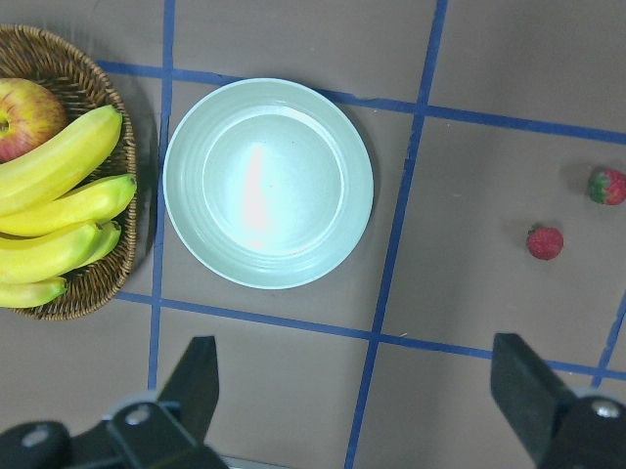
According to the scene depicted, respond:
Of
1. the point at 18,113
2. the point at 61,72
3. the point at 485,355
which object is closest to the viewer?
the point at 18,113

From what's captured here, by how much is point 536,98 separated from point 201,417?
0.402 m

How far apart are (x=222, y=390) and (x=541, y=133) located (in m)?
0.426

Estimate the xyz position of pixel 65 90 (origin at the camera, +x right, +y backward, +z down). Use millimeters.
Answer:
(-241, -431, -135)

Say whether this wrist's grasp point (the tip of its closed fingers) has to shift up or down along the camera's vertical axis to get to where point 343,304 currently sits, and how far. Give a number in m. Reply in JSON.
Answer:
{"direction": "down", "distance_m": 0.036}

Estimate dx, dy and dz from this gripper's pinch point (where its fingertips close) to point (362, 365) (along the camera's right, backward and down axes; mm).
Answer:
(34, -339, 106)

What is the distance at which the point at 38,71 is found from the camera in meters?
0.425

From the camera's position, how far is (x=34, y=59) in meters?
0.415

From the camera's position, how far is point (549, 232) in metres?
0.423

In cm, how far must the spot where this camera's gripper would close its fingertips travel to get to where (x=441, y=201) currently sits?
31.0

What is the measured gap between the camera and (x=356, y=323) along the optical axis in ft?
1.591

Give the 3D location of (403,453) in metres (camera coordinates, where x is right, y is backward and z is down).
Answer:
(0.095, -0.527, 0.255)

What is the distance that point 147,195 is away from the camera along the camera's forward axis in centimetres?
46.3

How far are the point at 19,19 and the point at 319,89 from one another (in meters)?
0.290

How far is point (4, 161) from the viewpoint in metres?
0.395

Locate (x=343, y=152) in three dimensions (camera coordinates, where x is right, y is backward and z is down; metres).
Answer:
(0.021, -0.424, -0.074)

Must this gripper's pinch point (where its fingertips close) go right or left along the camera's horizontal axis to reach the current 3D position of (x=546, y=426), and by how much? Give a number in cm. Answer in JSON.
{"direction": "right", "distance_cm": 4.2}

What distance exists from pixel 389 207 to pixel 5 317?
446 millimetres

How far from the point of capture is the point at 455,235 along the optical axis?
450 millimetres

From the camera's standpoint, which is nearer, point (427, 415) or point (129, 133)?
point (129, 133)

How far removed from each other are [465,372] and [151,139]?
404mm

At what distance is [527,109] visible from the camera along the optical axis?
0.413 metres

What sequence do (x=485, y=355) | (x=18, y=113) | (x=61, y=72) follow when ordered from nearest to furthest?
(x=18, y=113), (x=61, y=72), (x=485, y=355)

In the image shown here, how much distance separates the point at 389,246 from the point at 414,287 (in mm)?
51

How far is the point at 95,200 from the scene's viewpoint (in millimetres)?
398

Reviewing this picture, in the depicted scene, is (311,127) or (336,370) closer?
(311,127)

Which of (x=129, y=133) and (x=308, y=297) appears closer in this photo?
(x=129, y=133)
